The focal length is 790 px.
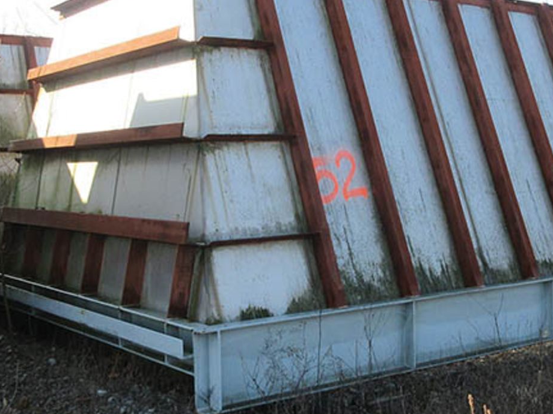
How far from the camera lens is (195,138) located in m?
5.35

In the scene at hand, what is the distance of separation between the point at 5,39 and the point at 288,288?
231 inches

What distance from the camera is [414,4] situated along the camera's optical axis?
687 centimetres

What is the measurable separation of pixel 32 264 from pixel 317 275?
3.30 meters

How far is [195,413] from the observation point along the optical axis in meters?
5.55

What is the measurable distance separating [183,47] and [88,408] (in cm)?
264

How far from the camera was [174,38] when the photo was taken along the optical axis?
564 cm

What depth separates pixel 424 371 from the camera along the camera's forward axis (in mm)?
6340

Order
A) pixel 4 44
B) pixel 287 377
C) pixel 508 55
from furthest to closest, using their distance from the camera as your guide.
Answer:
pixel 4 44 → pixel 508 55 → pixel 287 377

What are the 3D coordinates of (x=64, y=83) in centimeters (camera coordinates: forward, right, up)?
(767, -203, 119)

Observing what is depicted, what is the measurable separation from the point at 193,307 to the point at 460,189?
2.56 metres

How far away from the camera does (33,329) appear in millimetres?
7888

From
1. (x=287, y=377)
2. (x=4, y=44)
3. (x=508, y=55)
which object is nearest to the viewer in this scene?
(x=287, y=377)

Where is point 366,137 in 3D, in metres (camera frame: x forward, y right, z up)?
(6.01, 0.69, 0.54)

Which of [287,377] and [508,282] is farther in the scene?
[508,282]

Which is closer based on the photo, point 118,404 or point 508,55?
point 118,404

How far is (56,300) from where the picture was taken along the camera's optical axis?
22.1ft

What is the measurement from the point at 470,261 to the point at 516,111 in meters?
1.77

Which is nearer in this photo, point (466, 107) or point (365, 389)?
point (365, 389)

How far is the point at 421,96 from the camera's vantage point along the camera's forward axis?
21.2 ft

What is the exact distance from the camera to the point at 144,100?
6145 mm

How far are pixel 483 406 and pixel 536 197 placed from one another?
2.44 metres

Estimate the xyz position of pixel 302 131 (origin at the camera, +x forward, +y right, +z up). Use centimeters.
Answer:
(569, 19, 55)
